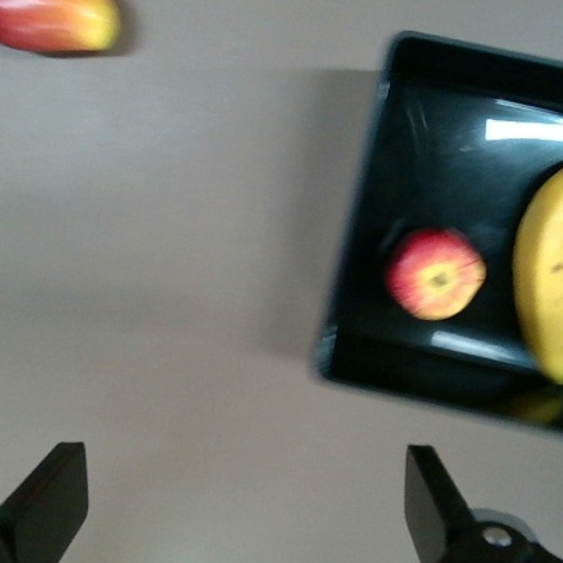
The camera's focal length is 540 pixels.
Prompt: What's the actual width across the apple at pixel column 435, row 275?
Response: ~6.8 centimetres

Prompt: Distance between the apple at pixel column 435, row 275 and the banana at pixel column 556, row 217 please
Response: ~10.4 centimetres

